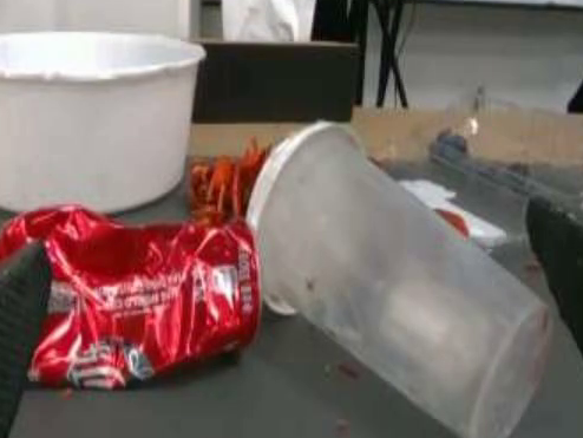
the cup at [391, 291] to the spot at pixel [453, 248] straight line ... 3.2 cm
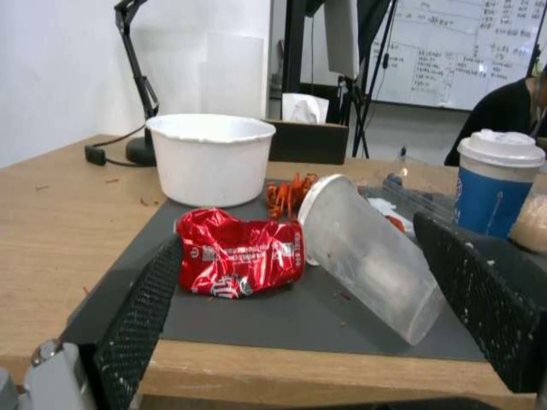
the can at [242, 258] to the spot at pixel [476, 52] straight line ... 292.7 cm
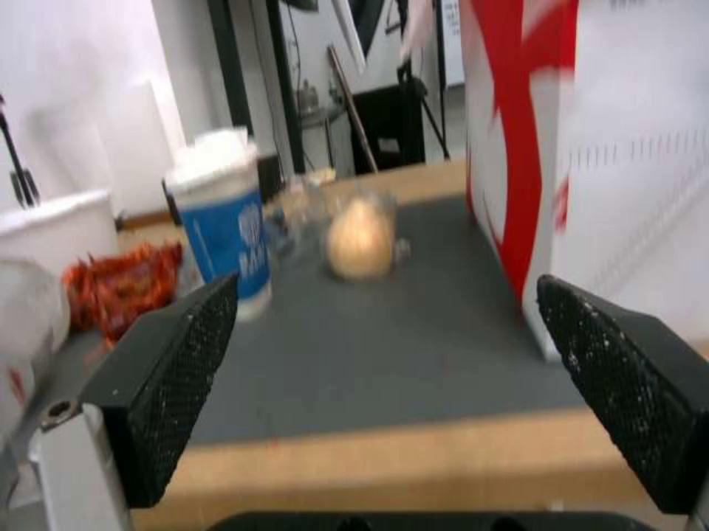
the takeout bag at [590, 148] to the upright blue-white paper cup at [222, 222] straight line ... 29.2 cm
